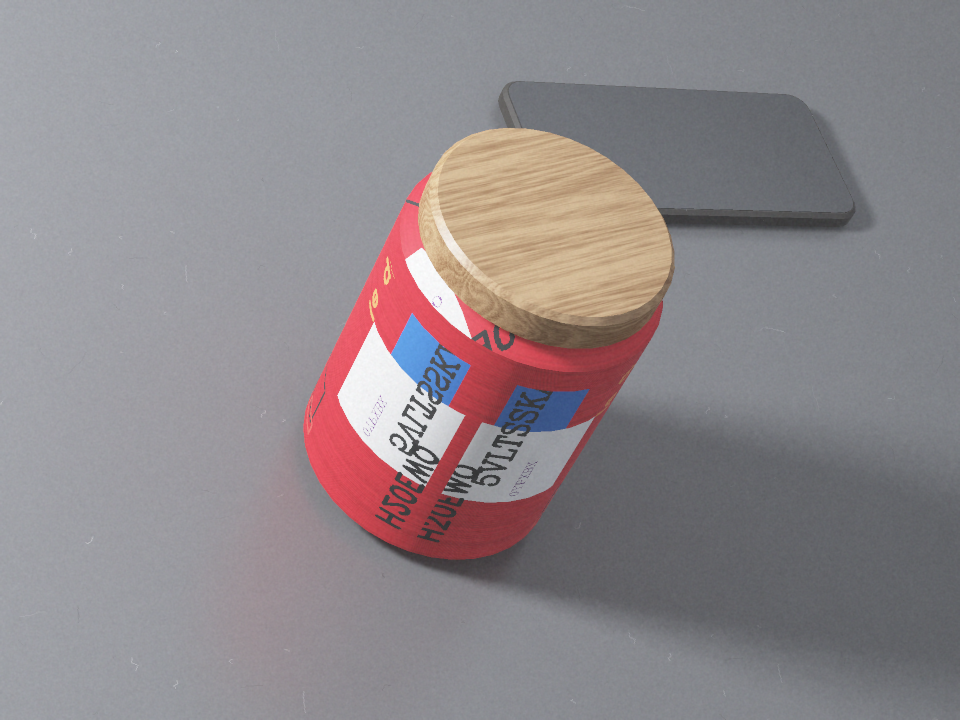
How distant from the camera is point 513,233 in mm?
804

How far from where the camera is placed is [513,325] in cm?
79.3

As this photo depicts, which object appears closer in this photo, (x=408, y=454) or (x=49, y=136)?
(x=408, y=454)

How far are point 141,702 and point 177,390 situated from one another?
0.128 m

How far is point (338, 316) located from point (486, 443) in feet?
0.420

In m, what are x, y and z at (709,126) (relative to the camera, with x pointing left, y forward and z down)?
(-0.094, 1.066, -0.096)

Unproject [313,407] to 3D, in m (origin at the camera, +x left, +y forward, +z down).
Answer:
(0.056, 0.879, 0.016)

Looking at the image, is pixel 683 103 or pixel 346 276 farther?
pixel 683 103

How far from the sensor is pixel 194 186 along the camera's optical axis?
951mm

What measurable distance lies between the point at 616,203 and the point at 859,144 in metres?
0.304

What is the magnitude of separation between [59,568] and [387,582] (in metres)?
0.111

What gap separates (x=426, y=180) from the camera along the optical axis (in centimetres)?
83.3

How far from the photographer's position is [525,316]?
78.9 cm

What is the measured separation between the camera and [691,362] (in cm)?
98.5

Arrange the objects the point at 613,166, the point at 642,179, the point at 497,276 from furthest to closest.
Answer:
the point at 642,179 > the point at 613,166 > the point at 497,276

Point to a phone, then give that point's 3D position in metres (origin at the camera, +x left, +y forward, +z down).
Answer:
(698, 149), at (-0.089, 1.054, -0.085)

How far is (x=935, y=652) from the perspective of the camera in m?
0.933

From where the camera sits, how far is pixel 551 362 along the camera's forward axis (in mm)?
801
